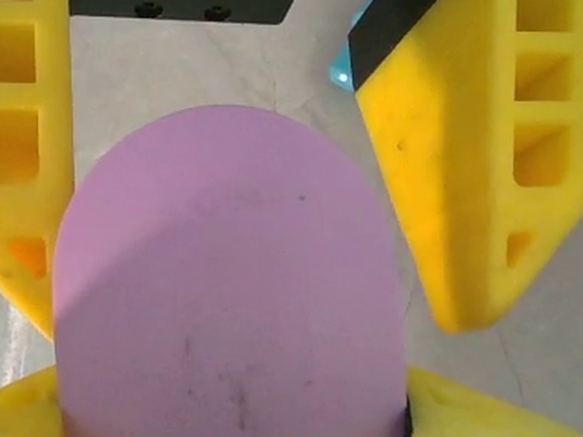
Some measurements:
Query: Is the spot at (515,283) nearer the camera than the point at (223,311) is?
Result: no
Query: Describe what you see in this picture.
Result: A smooth purple object with a rounded top and a few dark marks sits between yellow plastic gripper parts, above a grey surface with a bit of something blue near the top.
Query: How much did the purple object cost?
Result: I can't tell its price from the photo.
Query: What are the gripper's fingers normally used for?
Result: They are normally used for grasping and holding objects.
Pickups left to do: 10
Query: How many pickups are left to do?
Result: 10 pickups
